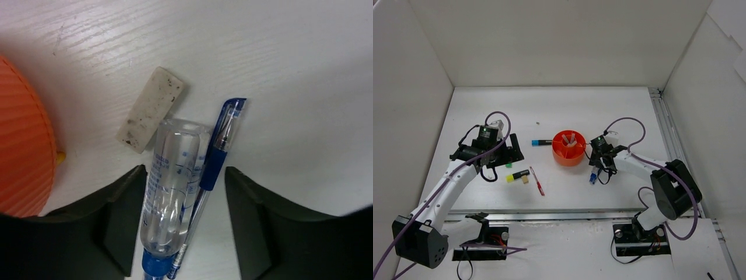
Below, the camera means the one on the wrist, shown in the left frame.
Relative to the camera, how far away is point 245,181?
4.38 inches

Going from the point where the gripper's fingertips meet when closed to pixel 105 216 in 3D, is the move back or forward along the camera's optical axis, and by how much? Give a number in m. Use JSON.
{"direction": "back", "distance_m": 0.071}

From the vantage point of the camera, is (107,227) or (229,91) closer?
(107,227)

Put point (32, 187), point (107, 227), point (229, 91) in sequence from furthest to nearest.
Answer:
1. point (229, 91)
2. point (32, 187)
3. point (107, 227)

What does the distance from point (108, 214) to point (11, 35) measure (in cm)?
13.9

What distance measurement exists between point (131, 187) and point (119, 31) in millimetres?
95

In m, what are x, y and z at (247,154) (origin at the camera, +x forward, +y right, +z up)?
(0.155, 0.042, -0.010)

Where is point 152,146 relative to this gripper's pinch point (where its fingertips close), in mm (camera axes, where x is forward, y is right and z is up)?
(9, -22, 16)

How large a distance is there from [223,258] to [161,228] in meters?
0.069

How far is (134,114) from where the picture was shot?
0.474 ft

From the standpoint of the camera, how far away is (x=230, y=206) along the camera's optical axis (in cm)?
13.1

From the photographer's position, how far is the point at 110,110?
0.501ft

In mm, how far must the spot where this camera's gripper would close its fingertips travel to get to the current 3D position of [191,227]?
50

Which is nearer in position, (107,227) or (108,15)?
(107,227)

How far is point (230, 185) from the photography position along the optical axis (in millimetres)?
128

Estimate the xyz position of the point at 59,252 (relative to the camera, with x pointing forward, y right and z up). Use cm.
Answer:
(5.5, -3.0, -2.7)

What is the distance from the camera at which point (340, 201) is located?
16.0cm

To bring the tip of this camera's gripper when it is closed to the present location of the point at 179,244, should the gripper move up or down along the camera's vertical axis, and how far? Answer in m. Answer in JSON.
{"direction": "down", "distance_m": 0.050}

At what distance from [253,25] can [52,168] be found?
5.86 inches

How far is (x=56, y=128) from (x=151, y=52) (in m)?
0.084

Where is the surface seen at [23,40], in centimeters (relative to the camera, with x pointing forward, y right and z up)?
(14.4, -10.2, 6.3)

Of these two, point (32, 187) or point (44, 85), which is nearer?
point (32, 187)

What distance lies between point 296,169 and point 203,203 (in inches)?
2.70

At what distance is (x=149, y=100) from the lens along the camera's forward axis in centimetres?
14.3

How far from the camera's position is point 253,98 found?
0.477ft

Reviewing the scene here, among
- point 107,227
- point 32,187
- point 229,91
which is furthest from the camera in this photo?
point 229,91

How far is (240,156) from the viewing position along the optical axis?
0.156 m
